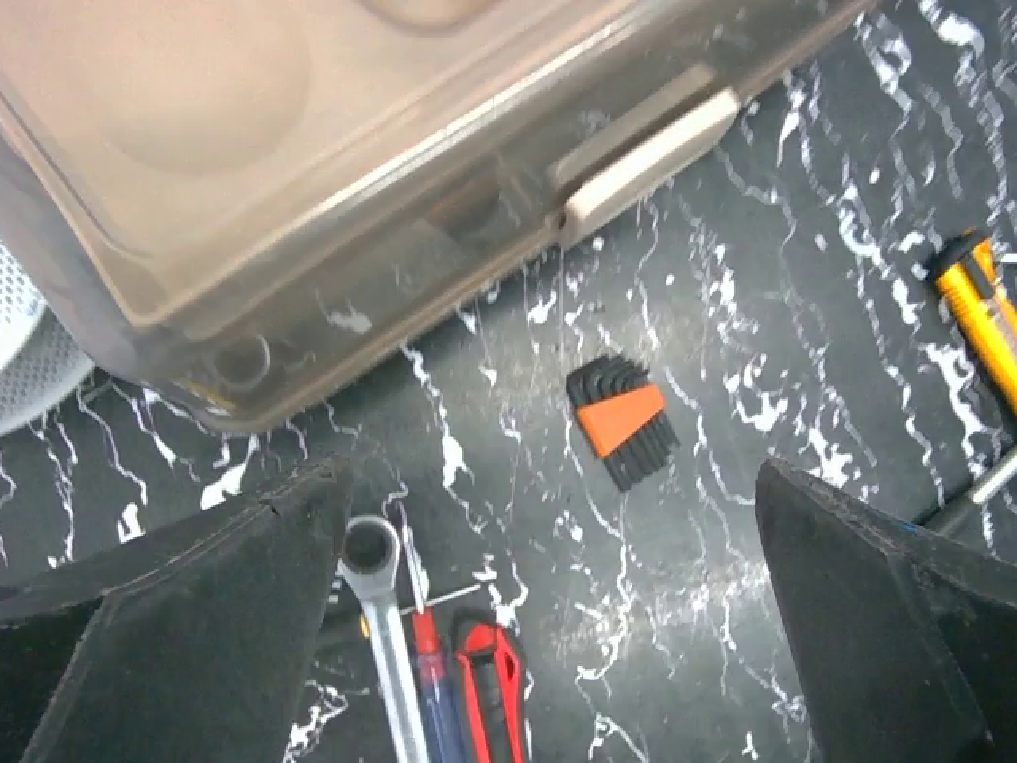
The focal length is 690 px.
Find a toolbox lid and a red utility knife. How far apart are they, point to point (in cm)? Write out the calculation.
Toolbox lid: at (210, 120), depth ≈ 21.4 cm
Red utility knife: at (487, 644), depth ≈ 39.1 cm
Gap in the image plane ≈ 24.0 cm
Depth gap = 39.1 - 21.4 = 17.7 cm
Straight-line distance = √(gap in the image plane² + depth gap²) = √(24.0² + 17.7²) = 29.8 cm
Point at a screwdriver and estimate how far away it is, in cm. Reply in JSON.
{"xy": [431, 666], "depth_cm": 38.6}
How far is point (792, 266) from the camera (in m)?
0.467
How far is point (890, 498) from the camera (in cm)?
45.4
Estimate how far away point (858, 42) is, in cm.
50.1
